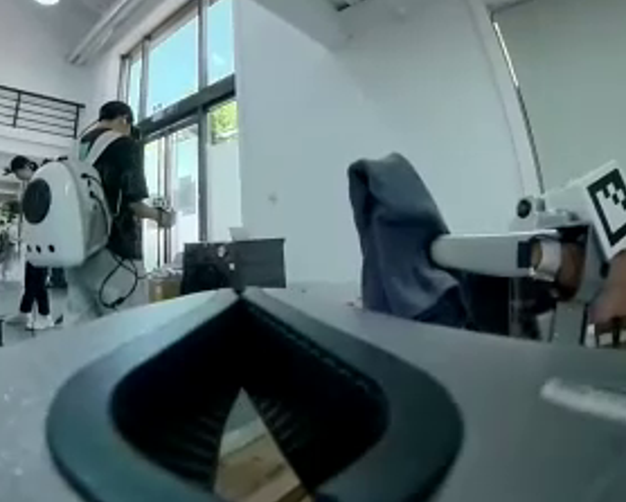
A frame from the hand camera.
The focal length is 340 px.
Am I right that the spot at (97,57) is closer to the camera than the spot at (401,28), or not? (yes/no) no
what depth is the spot at (343,266) at
(Unit: meters) Just the number. 2.81
Work out how far the spot at (343,266) is from the spot at (66,230). (Unit: meters) Just the number. 2.09
I'd like the distance from the camera to the spot at (433,28). (Unit: meters) Just the number. 2.13
Give me the range from the camera to the spot at (408,199). (Unit: meters) Just the number. 0.25
